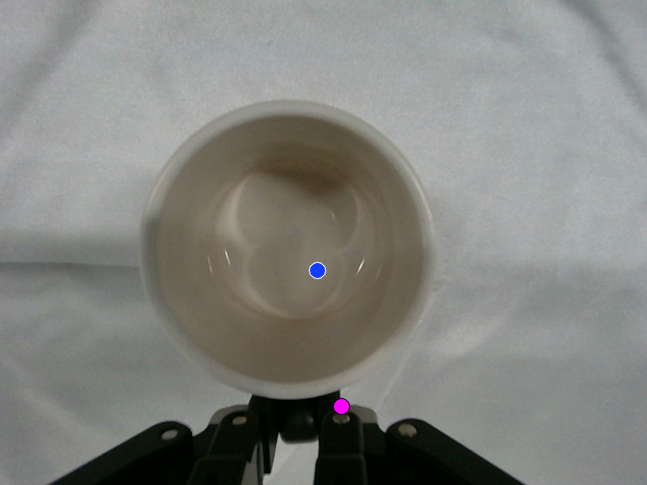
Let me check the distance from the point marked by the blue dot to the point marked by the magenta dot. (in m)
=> Roughly 0.084 metres.
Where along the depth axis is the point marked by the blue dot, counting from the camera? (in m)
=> Roughly 0.202 metres.
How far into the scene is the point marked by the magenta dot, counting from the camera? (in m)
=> Roughly 0.129 metres.
